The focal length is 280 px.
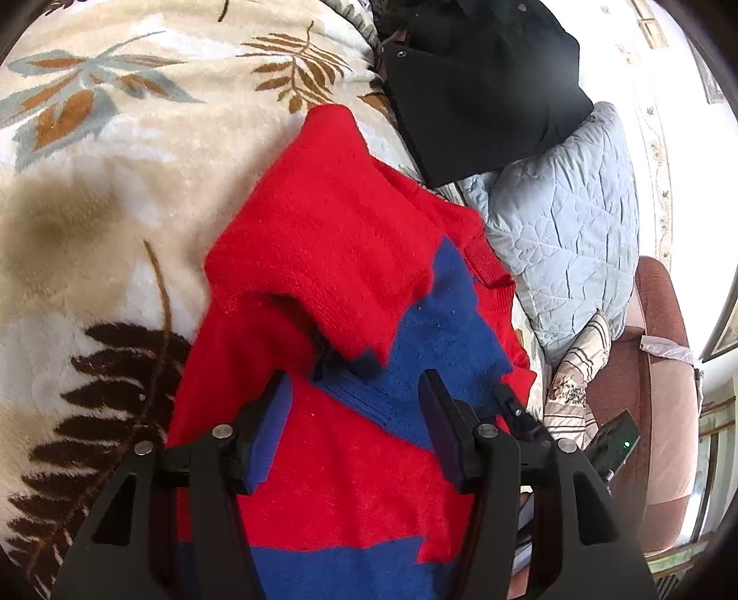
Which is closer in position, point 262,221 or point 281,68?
point 262,221

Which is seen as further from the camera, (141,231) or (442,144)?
(442,144)

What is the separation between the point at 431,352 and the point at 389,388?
0.042m

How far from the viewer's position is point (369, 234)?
0.137 meters

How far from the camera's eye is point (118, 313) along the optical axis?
3.25 inches

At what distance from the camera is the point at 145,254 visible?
9.5 centimetres

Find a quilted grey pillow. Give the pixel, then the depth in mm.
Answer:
(568,222), 331 mm

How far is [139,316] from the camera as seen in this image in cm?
8.9

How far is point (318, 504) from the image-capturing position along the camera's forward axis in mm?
115

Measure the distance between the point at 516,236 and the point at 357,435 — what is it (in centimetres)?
34.5

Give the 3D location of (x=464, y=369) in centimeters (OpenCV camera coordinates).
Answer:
(8.4, 5.2, 20.3)

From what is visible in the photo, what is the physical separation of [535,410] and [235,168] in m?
0.583

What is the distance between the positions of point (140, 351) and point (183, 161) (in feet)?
0.304

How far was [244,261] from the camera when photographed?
10.0 cm

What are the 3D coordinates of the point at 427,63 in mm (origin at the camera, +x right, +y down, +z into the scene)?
(82, -272, 233)

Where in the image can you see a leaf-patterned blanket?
(116, 185)

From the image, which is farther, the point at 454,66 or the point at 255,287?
the point at 454,66

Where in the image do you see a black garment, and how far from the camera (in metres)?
[485, 83], 0.221 metres

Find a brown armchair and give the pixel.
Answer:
(664,369)

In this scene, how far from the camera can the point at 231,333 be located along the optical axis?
11.1cm

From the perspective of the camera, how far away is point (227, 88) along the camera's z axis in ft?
0.432
